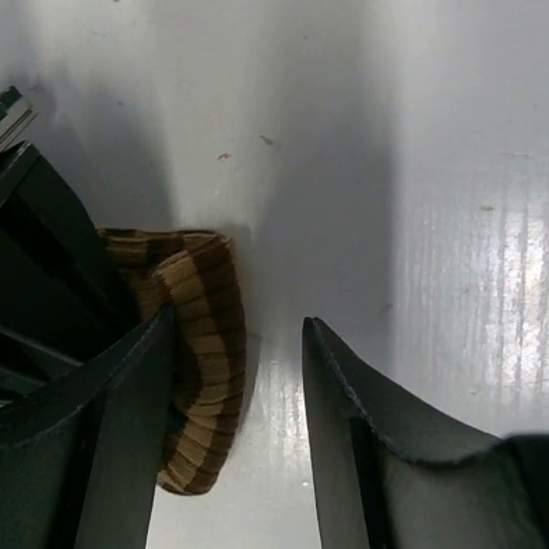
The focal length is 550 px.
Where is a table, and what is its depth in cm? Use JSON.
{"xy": [484, 204], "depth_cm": 14.6}
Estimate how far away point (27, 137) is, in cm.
17.6
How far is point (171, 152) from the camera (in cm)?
16.5
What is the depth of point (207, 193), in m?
0.165
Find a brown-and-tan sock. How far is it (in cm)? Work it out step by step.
Location: (204, 342)
Endpoints: (164, 233), (220, 469)
Size in the image = √((220 − 164)² + (469 − 233)²) = 243 px
Actual size ≈ 7.6 cm
Depth = focal length × actual size ÷ size in the image = 550 × 7.6 ÷ 243 = 17.2 cm
